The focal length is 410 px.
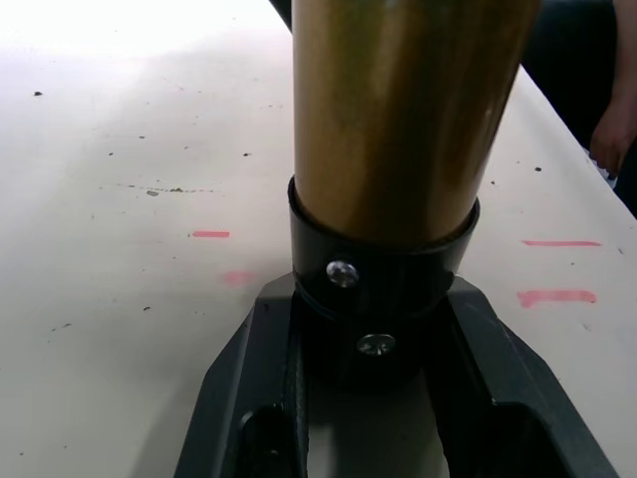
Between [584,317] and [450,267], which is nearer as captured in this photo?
[450,267]

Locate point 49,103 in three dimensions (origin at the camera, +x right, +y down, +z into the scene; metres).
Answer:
(-0.113, -0.057, 0.172)

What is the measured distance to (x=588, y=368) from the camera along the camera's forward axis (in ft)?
0.291

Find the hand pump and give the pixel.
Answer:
[401,116]

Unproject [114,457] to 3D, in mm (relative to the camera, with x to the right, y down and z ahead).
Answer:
(-38, 41, 75)

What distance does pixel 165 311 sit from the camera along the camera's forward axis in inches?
3.82

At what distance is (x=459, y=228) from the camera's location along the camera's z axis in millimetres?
62

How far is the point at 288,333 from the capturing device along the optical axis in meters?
0.067

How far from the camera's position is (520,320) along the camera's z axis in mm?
98

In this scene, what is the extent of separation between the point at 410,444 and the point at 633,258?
0.085m

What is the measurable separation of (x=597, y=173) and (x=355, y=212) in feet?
0.409

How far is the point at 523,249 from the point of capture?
0.377 feet

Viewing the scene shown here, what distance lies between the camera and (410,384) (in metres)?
0.084

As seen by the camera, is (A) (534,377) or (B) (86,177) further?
(B) (86,177)

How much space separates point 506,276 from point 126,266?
3.99 inches

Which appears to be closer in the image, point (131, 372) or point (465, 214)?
point (465, 214)

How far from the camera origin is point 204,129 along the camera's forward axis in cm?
15.8

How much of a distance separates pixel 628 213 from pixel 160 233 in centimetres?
14.2
